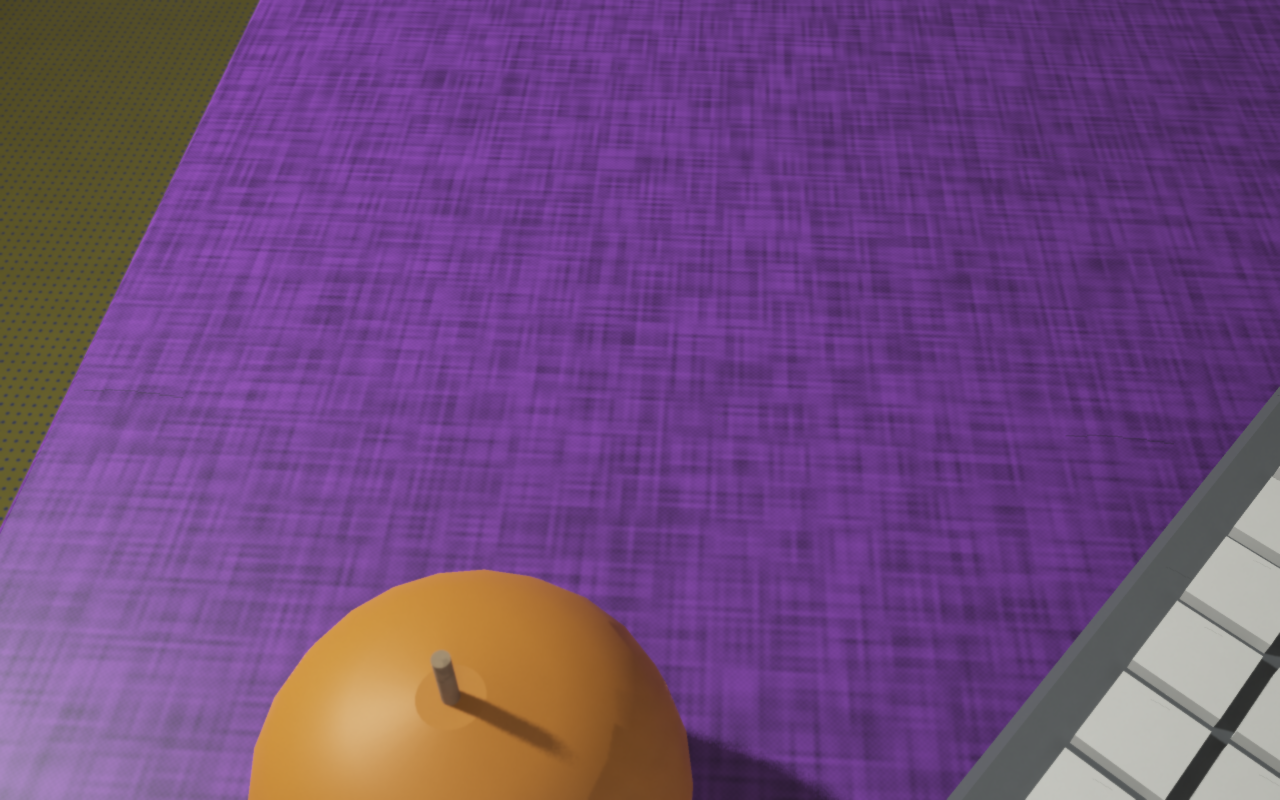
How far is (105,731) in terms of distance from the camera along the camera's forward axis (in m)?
0.216

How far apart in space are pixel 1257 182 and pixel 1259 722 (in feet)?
0.561

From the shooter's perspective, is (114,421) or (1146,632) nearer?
(1146,632)

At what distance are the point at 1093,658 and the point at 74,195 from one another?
5.455 feet

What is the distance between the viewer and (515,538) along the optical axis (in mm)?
243

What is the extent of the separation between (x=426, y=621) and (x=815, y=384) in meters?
0.130

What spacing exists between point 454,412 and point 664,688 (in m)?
0.107

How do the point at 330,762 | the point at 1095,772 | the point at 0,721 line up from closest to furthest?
the point at 330,762, the point at 1095,772, the point at 0,721

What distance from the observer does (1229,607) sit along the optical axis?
212 mm

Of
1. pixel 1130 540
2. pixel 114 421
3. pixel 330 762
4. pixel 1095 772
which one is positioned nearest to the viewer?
pixel 330 762

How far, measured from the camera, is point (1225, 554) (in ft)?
0.720

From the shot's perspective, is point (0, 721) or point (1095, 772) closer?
point (1095, 772)

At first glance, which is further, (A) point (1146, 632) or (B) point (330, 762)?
(A) point (1146, 632)

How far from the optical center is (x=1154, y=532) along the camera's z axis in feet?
0.797

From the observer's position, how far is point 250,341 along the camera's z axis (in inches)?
10.96

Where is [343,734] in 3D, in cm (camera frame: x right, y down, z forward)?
(-3.8, 4.3, 15.5)

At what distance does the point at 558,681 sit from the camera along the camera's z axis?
0.159 metres

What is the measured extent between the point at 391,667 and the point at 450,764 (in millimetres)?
16

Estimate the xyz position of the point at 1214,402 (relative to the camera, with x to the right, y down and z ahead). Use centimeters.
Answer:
(12.7, 0.1, 26.5)

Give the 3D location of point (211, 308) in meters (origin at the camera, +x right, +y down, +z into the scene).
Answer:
(-0.102, -0.022, 0.285)

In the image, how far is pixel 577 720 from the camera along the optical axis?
15.7cm

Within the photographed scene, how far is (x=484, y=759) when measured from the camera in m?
0.151

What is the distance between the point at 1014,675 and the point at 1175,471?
0.211 ft
